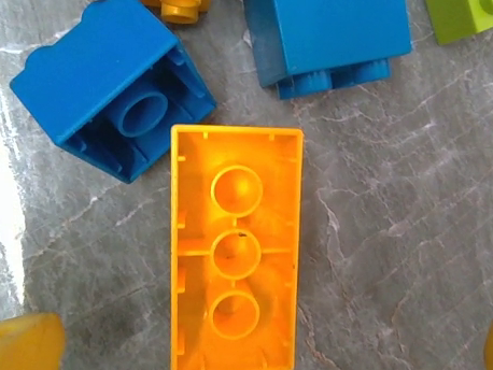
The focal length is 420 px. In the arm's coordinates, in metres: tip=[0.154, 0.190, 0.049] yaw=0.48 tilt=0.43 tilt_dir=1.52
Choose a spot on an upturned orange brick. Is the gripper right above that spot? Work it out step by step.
Upturned orange brick: pixel (236, 256)
Going straight down, the gripper lands at: (262, 306)
Offset right in the image ≈ -0.006 m
Offset up in the image ≈ 0.014 m
Image right, in the arm's axes = (cos(yaw), sin(yaw)) = (cos(0.48), sin(0.48)) = (0.887, 0.462)
Image up, in the arm's axes = (-sin(yaw), cos(yaw)) = (-0.462, 0.887)
Move = offset right × image right + offset up × image up = -0.006 × (0.887, 0.462) + 0.014 × (-0.462, 0.887) = (-0.012, 0.010) m
Target = tip + move = (0.154, 0.190) + (-0.012, 0.010) = (0.142, 0.200) m
Length of the move = √((-0.012)² + 0.010²) = 0.016 m
Lined up (within 0.02 m)? 0.016 < 0.02, so yes
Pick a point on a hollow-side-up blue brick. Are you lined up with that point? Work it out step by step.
Hollow-side-up blue brick: pixel (110, 100)
Going straight down, the gripper lands at: (262, 306)
Offset right in the image ≈ -0.033 m
Offset up in the image ≈ 0.051 m
Image right, in the arm's axes = (cos(yaw), sin(yaw)) = (cos(0.48), sin(0.48)) = (0.887, 0.462)
Image up, in the arm's axes = (-sin(yaw), cos(yaw)) = (-0.462, 0.887)
Move = offset right × image right + offset up × image up = -0.033 × (0.887, 0.462) + 0.051 × (-0.462, 0.887) = (-0.053, 0.030) m
Target = tip + move = (0.154, 0.190) + (-0.053, 0.030) = (0.101, 0.220) m
Length of the move = √((-0.053)² + 0.030²) = 0.061 m
Lined up (within 0.02 m)? 0.061 ≥ 0.02, so no
